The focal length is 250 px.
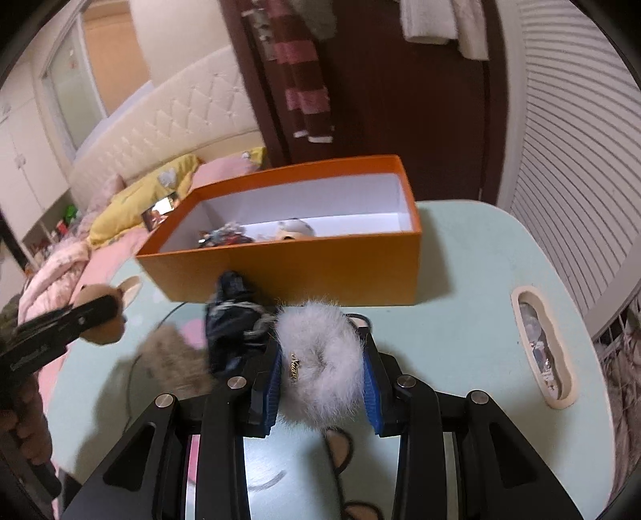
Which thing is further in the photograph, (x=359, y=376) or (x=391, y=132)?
(x=391, y=132)

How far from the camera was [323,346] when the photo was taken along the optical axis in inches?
3.79

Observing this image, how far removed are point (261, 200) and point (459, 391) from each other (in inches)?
10.30

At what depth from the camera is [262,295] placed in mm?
187

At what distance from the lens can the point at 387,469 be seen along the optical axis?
3.82 inches

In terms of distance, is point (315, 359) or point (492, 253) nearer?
point (315, 359)

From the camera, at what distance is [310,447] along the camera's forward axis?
11.5 cm

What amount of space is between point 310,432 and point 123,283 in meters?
0.34

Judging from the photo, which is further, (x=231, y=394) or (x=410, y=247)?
(x=410, y=247)

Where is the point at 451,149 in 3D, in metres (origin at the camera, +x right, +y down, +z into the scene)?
(0.407, -0.383, 0.625)

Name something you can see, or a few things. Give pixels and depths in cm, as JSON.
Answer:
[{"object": "pompom", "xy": [172, 360], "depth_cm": 13.0}, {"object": "orange box", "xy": [305, 270], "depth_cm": 15.8}, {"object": "black cloth", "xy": [232, 332], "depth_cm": 13.3}, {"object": "white fluffy scrunchie", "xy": [321, 360], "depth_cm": 9.2}]

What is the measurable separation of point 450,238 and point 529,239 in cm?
9.4

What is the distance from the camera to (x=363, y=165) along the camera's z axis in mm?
221

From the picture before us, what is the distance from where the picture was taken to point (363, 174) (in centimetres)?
22.9

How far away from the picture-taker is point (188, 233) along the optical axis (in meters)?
0.26

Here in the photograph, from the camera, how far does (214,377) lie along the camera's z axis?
0.13m

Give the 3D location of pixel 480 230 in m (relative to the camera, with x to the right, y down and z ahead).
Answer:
(0.163, -0.042, 0.212)

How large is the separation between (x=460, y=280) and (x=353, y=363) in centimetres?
13.3
